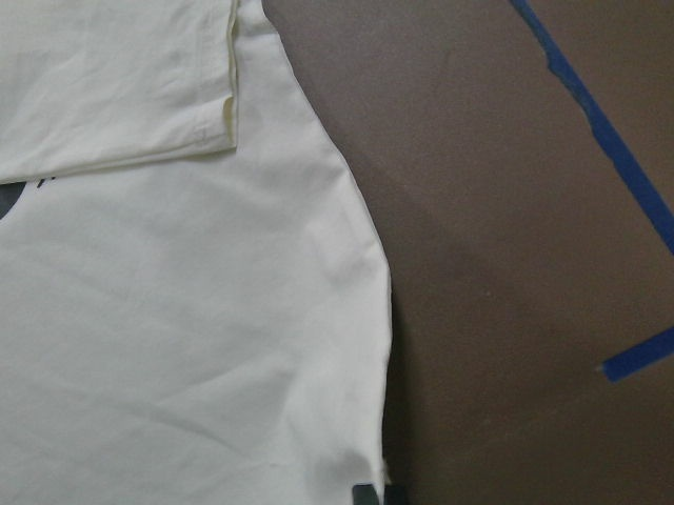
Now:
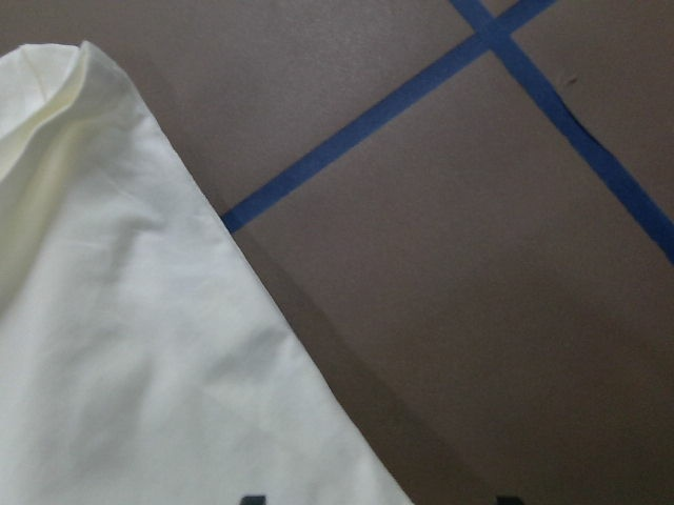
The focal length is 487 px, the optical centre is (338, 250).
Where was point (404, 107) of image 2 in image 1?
out of view
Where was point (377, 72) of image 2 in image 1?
out of view
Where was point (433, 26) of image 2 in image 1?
out of view
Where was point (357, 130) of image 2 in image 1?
out of view
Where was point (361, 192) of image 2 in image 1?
out of view
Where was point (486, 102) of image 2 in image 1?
out of view
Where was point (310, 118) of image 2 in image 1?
out of view
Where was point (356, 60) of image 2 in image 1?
out of view
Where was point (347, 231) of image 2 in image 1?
out of view
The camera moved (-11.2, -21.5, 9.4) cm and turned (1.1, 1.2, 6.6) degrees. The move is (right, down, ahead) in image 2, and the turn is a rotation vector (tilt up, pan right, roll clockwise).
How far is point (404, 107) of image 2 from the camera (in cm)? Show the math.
Match in image 1: out of view, so can't triangulate
Depth ~ 21.0 cm
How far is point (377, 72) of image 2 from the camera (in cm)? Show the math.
Match in image 1: out of view, so can't triangulate
Depth ~ 21.5 cm
